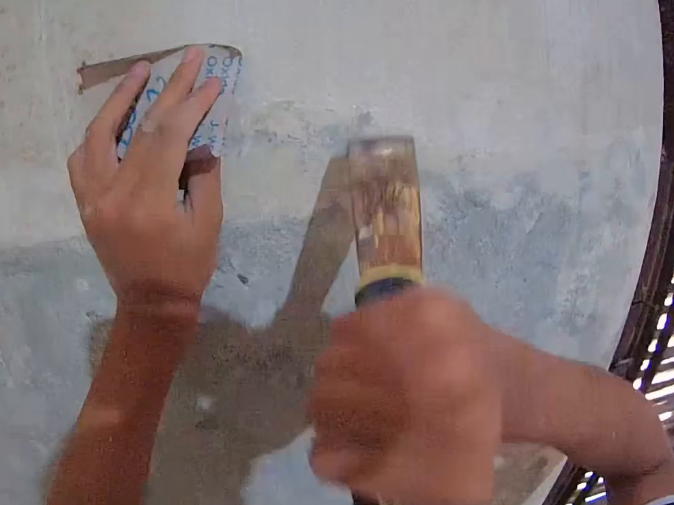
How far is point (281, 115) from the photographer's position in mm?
236

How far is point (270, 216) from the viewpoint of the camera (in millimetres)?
257

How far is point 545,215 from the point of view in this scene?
277 millimetres

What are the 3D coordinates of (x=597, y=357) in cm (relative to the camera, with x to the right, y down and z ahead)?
(25.3, 9.3, 33.7)

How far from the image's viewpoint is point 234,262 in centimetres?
26.6

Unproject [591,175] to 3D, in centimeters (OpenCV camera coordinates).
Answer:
(19.2, -5.9, 27.0)

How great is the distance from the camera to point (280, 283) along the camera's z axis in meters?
0.274

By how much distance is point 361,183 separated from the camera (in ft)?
0.698

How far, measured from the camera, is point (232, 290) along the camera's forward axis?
27.2cm

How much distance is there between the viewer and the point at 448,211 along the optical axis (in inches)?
10.58

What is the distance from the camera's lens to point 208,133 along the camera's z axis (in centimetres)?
21.3

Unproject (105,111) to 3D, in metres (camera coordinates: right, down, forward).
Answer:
(-0.121, -0.078, 0.192)
